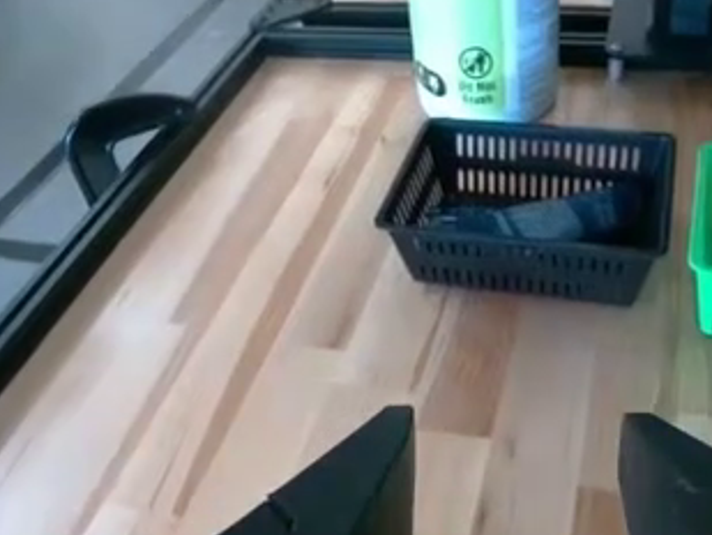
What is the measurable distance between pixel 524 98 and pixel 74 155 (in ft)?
1.098

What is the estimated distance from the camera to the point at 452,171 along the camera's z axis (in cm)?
49.6

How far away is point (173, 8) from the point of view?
326.4cm

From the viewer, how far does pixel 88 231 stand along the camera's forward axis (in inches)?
20.49

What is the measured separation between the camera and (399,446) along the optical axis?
91 mm

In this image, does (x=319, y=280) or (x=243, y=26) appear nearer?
(x=319, y=280)

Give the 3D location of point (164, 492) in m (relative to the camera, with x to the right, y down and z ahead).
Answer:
(-0.092, 0.109, 0.369)

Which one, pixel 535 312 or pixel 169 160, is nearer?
pixel 535 312

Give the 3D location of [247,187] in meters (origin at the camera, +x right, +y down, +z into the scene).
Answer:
(-0.076, -0.056, 0.558)

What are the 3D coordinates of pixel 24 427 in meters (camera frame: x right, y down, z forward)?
(-0.176, 0.086, 0.417)

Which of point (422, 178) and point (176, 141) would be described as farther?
point (176, 141)

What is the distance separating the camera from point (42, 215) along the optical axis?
221.6 centimetres

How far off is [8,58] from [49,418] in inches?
119.88

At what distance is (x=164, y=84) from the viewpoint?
2736mm

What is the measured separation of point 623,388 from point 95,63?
2920mm

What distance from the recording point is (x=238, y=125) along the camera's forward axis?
626 millimetres

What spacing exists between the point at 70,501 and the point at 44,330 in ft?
0.427

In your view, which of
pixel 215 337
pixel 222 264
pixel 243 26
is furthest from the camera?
pixel 243 26

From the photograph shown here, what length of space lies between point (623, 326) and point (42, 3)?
3628mm

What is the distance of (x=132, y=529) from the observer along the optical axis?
0.356m

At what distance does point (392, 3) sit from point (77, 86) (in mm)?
2377

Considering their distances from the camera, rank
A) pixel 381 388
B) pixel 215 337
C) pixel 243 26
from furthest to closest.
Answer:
1. pixel 243 26
2. pixel 215 337
3. pixel 381 388

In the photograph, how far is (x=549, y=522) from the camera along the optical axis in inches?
12.51
